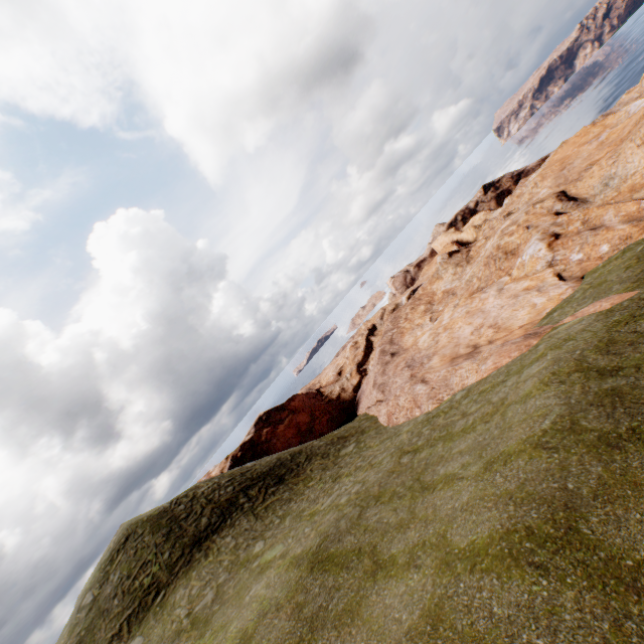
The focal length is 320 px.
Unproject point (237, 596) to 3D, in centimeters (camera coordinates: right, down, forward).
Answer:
(-364, 1187, 1394)

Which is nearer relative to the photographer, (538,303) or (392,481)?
(392,481)

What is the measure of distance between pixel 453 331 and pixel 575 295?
31.5 feet

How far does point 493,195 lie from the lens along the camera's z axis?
7944 cm

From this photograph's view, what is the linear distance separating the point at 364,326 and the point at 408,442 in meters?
52.5

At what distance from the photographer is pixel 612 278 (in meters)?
15.4

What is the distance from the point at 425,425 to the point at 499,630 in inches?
490

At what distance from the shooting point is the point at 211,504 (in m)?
23.2

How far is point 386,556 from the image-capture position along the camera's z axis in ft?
30.0

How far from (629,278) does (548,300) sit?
5202 millimetres

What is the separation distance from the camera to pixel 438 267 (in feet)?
154

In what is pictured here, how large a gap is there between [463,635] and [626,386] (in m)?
7.23

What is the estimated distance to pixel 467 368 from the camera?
61.5 ft

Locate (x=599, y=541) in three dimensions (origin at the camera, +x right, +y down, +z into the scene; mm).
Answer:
(4715, 3739, 5477)

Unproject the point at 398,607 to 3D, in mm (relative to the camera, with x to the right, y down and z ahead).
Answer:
(1657, 6139, 6930)

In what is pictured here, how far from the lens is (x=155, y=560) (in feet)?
66.5

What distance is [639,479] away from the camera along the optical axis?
6047mm

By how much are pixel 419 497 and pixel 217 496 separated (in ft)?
60.3

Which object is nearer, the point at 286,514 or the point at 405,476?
the point at 405,476

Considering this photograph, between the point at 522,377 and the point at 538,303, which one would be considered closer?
the point at 522,377

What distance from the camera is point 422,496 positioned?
10.9 metres

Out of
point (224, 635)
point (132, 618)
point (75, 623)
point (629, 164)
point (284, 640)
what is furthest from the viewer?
point (629, 164)

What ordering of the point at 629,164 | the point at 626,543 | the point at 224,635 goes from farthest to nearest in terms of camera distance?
the point at 629,164 → the point at 224,635 → the point at 626,543
